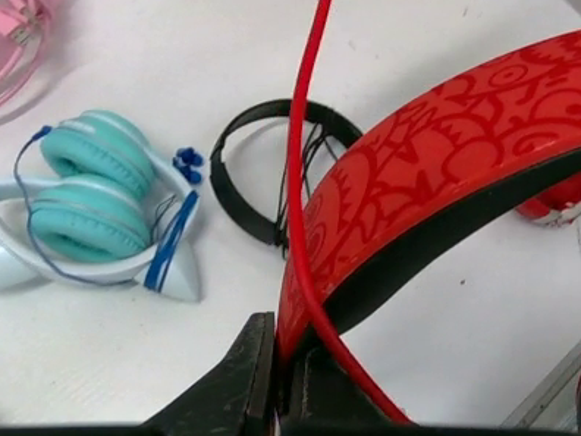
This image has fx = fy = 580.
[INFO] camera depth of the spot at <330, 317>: 4.4 in
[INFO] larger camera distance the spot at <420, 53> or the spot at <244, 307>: the spot at <420, 53>
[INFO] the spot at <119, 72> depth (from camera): 22.4 in
